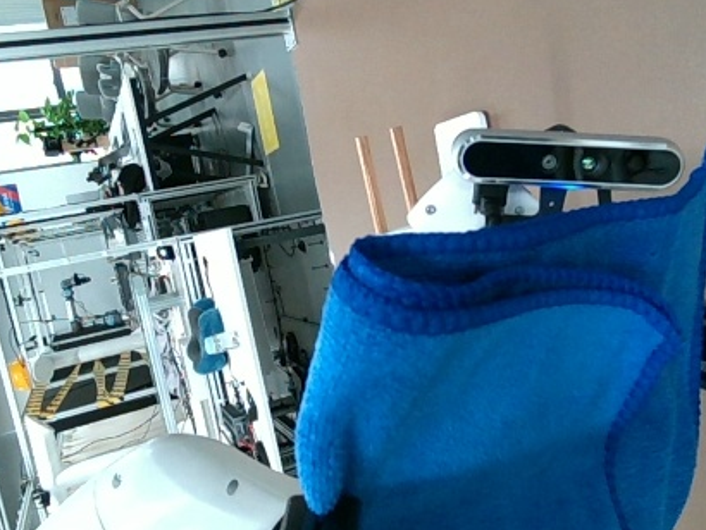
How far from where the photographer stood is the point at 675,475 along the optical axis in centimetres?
19.5

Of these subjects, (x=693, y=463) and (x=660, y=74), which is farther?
(x=660, y=74)

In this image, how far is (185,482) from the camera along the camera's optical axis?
0.417m

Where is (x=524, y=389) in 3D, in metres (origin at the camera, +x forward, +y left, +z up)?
(0.162, -0.042, -0.031)

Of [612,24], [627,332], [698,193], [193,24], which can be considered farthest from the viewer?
[193,24]

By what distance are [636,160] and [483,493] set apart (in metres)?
0.185

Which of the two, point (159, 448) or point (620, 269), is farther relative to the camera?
point (159, 448)

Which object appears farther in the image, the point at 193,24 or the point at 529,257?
the point at 193,24

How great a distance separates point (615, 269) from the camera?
17.4cm

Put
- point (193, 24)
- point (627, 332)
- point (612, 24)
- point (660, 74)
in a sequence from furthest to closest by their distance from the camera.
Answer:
point (193, 24)
point (612, 24)
point (660, 74)
point (627, 332)

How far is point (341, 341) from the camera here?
14.3 cm

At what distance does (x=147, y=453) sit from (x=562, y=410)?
0.344m

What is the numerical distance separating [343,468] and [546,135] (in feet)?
0.641

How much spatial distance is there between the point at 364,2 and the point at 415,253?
0.962m

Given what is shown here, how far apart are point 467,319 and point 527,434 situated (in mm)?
40

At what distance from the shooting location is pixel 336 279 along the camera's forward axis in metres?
0.144

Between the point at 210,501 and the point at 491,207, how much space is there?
0.246m

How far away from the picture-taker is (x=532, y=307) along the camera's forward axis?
0.156 meters

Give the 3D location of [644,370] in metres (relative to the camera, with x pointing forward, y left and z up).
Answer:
(0.171, -0.076, -0.028)

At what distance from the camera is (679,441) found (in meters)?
0.191

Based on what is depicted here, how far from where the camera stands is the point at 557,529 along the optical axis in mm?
171

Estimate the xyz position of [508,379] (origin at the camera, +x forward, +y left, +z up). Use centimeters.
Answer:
(15.9, -3.8, -2.8)

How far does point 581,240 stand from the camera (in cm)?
16.8
